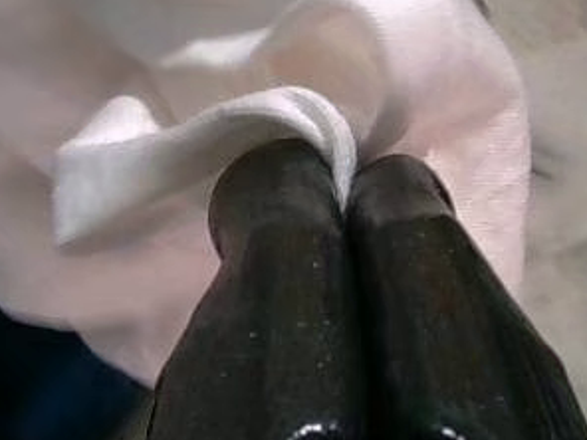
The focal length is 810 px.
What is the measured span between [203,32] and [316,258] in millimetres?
54

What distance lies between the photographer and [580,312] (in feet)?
3.456

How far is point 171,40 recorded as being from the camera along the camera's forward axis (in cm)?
11.2

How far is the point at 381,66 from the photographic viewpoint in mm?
92

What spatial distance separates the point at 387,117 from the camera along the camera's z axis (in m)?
0.094

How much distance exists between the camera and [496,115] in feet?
0.371

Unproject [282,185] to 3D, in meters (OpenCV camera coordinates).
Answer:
(-0.001, -0.003, 0.078)

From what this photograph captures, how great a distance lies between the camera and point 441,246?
70mm

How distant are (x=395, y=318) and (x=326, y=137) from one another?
1.07 inches

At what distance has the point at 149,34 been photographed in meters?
0.114

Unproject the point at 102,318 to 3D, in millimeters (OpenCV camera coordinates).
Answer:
(-31, 16, 134)

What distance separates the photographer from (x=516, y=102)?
11.7 centimetres

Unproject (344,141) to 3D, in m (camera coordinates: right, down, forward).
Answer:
(0.005, -0.008, 0.086)

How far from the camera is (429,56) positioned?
0.315 feet
